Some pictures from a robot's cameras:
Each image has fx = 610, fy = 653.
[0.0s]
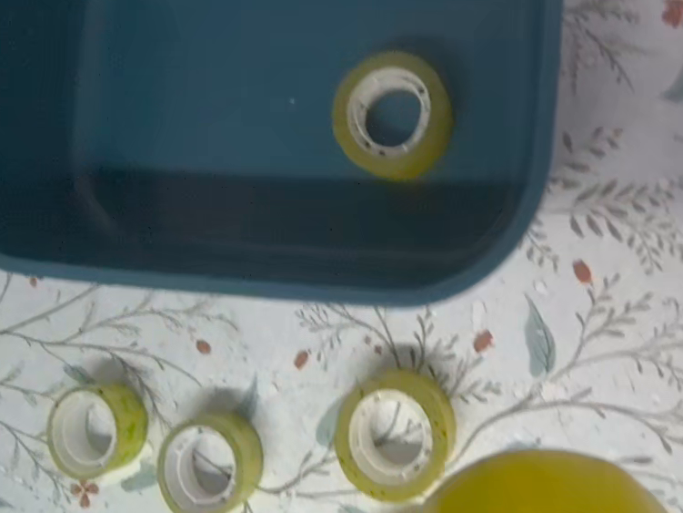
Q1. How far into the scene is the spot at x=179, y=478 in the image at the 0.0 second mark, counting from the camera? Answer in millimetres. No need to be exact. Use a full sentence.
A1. Along the camera's viewing axis, the spot at x=179, y=478 in the image at the 0.0 second mark is 289 mm out.

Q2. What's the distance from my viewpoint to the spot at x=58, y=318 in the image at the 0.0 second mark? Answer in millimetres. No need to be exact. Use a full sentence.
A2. From the lens, the spot at x=58, y=318 in the image at the 0.0 second mark is about 337 mm away.

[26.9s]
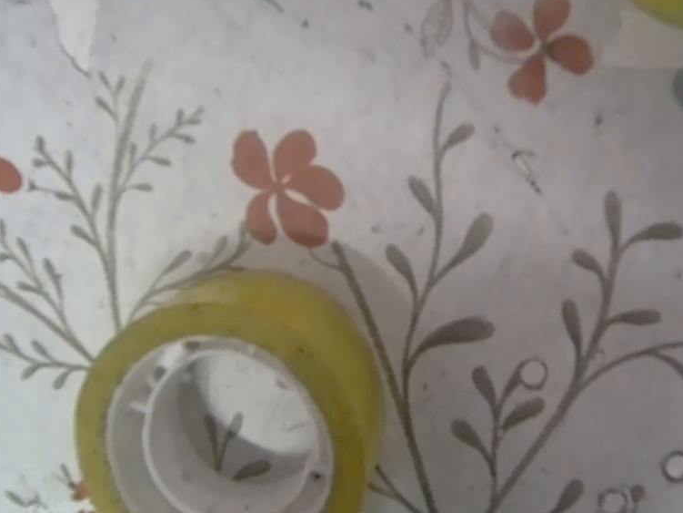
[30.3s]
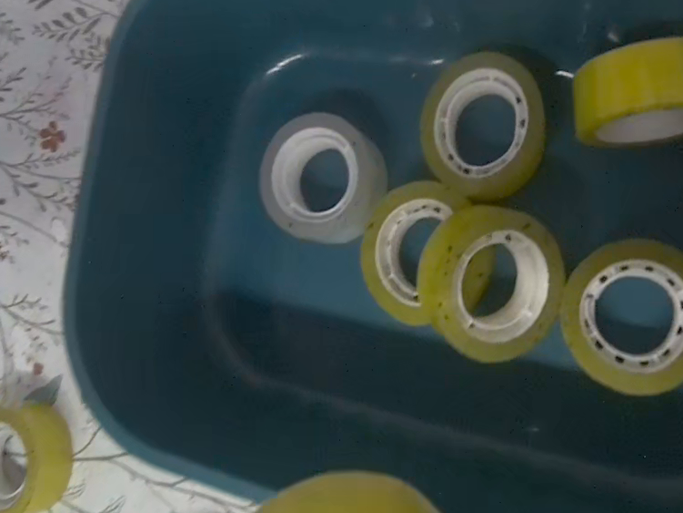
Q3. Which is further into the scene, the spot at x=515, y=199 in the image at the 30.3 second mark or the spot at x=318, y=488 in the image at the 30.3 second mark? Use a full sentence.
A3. As for the spot at x=515, y=199 in the image at the 30.3 second mark and the spot at x=318, y=488 in the image at the 30.3 second mark, the farther away is the spot at x=515, y=199 in the image at the 30.3 second mark.

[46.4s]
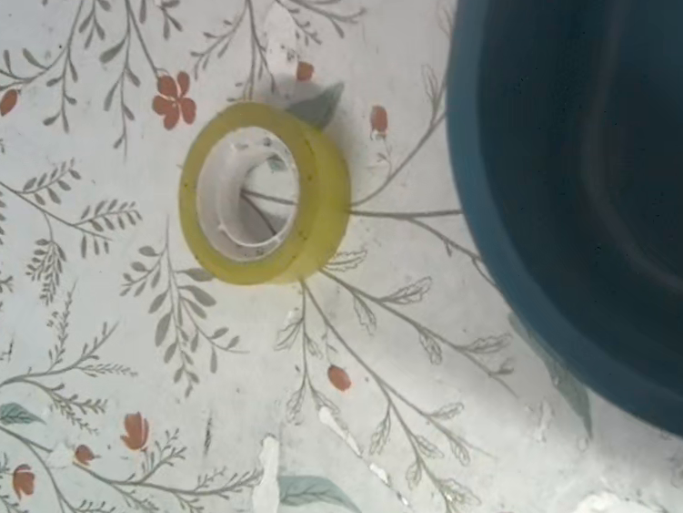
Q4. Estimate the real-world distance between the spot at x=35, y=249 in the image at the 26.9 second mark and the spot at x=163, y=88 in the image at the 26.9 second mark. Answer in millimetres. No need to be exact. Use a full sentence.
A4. Measured in 3D, the distance from the spot at x=35, y=249 in the image at the 26.9 second mark to the spot at x=163, y=88 in the image at the 26.9 second mark is 36 mm.

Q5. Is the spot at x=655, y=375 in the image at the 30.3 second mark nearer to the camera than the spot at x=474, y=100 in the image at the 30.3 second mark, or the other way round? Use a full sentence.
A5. Looking at the spot at x=474, y=100 in the image at the 30.3 second mark and the spot at x=655, y=375 in the image at the 30.3 second mark, the camera sits closer to the spot at x=655, y=375 in the image at the 30.3 second mark.

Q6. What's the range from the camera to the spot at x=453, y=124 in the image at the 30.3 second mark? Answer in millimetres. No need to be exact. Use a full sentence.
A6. From the look of it, the spot at x=453, y=124 in the image at the 30.3 second mark is 228 mm from the camera.

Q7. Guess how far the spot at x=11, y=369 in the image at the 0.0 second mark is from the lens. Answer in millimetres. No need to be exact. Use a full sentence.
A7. The spot at x=11, y=369 in the image at the 0.0 second mark is at a depth of 346 mm.

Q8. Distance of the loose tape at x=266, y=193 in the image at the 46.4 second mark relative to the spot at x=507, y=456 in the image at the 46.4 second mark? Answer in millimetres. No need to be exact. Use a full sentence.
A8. The direct distance between the spot at x=507, y=456 in the image at the 46.4 second mark and the loose tape at x=266, y=193 in the image at the 46.4 second mark works out to 105 mm.

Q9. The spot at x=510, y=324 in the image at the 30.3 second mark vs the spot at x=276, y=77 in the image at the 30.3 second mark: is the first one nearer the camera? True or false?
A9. True.

